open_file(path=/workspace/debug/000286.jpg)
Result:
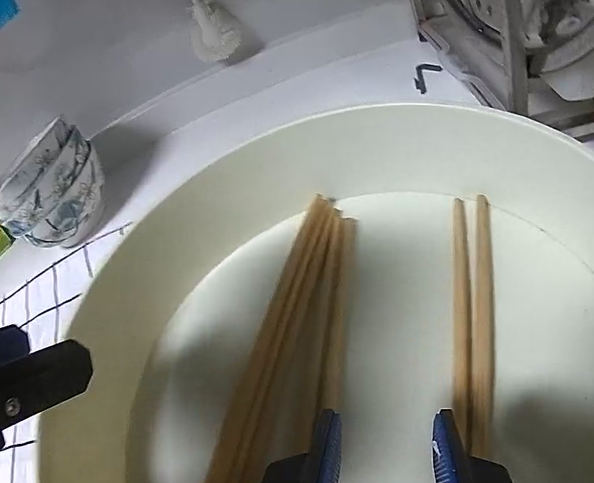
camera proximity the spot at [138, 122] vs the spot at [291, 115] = the spot at [291, 115]
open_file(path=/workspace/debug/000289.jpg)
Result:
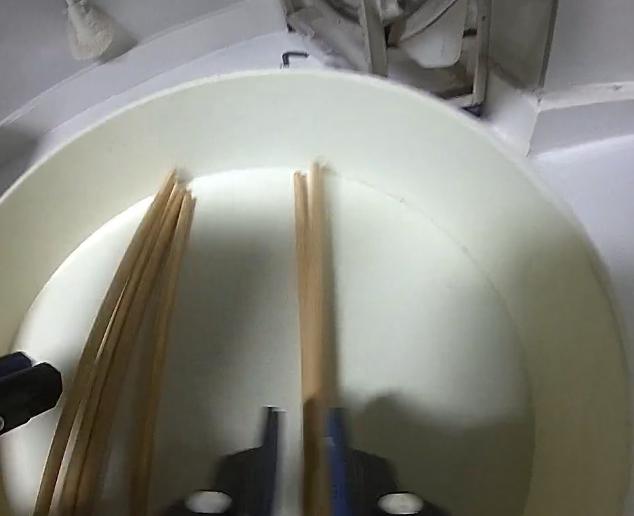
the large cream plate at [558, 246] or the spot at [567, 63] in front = the large cream plate at [558, 246]
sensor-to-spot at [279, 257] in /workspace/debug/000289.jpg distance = 7.5 in
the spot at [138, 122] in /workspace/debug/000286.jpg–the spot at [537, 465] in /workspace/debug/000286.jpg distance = 18.9 in
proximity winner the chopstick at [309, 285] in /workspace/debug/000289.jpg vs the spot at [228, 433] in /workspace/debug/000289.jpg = the spot at [228, 433] in /workspace/debug/000289.jpg
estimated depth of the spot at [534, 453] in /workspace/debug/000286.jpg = 5.7 in
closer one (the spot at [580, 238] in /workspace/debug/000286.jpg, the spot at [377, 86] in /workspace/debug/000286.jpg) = the spot at [580, 238] in /workspace/debug/000286.jpg
